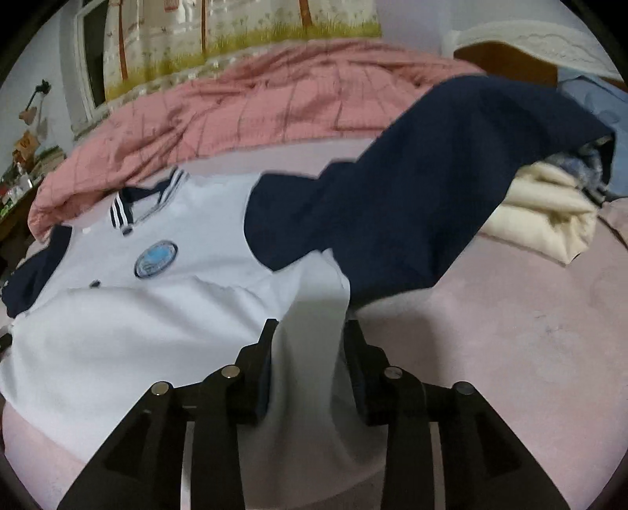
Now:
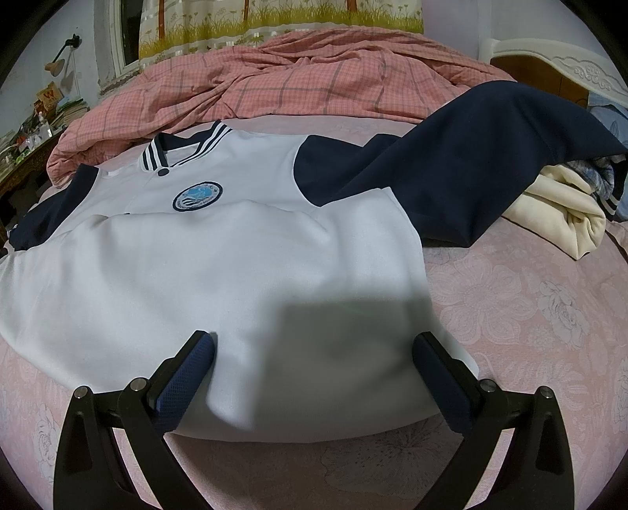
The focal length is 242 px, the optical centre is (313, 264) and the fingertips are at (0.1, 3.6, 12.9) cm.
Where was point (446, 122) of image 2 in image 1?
[404, 134]
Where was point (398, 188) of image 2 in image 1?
[351, 227]
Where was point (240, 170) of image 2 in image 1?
[196, 223]
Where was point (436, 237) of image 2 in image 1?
[393, 283]
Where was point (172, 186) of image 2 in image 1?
[135, 247]
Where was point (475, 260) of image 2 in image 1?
[441, 301]
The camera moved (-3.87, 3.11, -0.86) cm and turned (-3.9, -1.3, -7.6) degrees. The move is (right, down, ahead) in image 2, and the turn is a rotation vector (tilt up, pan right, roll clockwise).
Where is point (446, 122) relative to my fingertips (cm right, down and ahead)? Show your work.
Match in image 1: (404, 134)
Lens distortion: too large to triangulate
Depth ~ 20.6 cm
Right of the camera ~ 15.0 cm
Down from the camera ~ -15.9 cm
Offset = (right, down, depth) - fingertips = (15.0, -15.9, 20.6) - (0.1, 3.6, 12.9) = (14.9, -19.5, 7.7) cm
Would closing now pinch that exact spot? no
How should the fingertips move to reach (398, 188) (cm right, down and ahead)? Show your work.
Match in image 1: (351, 227)
Lens distortion: too large to triangulate
Depth ~ 19.8 cm
Right of the camera ~ 7.5 cm
Down from the camera ~ -6.7 cm
Offset = (right, down, depth) - fingertips = (7.5, -6.7, 19.8) - (0.1, 3.6, 12.9) = (7.4, -10.3, 6.9) cm
Would closing now pinch that exact spot? no
